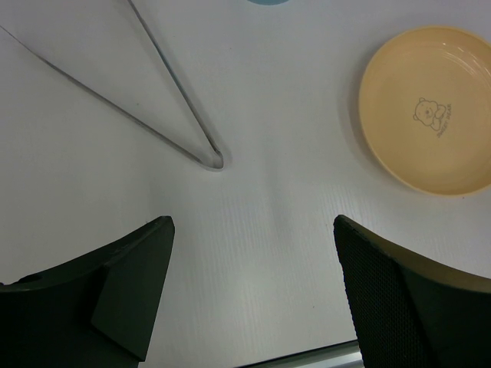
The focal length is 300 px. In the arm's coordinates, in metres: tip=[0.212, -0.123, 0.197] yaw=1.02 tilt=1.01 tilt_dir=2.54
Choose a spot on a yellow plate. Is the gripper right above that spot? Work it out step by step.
Yellow plate: pixel (425, 90)
Spot straight below the gripper: (238, 224)
Error right in the image: about 0.224 m
Error up in the image: about 0.160 m
Image right, in the arm's axes = (cos(yaw), sin(yaw)) = (cos(1.02), sin(1.02)) = (0.523, 0.852)
Image up, in the arm's axes = (-sin(yaw), cos(yaw)) = (-0.852, 0.523)
Move = error right * image right + error up * image up = 0.224 * (0.523, 0.852) + 0.160 * (-0.852, 0.523) = (-0.019, 0.275) m
Goal = tip + move = (0.212, -0.123) + (-0.019, 0.275) = (0.193, 0.152) m
Distance to move = sqrt((-0.019)^2 + 0.275^2) = 0.276 m
Lined up (within 0.02 m)? 0.276 >= 0.02, so no
